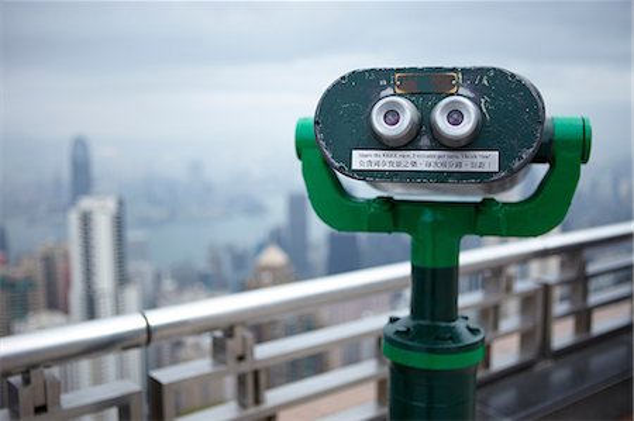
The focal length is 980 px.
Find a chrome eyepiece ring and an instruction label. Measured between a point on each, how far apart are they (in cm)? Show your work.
Chrome eyepiece ring: pixel (395, 121), depth ≈ 132.7 cm
Instruction label: pixel (426, 161), depth ≈ 133.2 cm
Gap across the image ≈ 6.8 cm
Depth gap = 133.2 − 132.7 = 0.5 cm
Straight-line distance = √(gap across the image² + depth gap²) = √(6.8² + 0.5²) = 6.8 cm
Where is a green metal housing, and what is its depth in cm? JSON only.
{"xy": [424, 96], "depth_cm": 133.0}
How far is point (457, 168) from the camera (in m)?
1.32
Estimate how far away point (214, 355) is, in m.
1.85
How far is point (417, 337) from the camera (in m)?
1.50
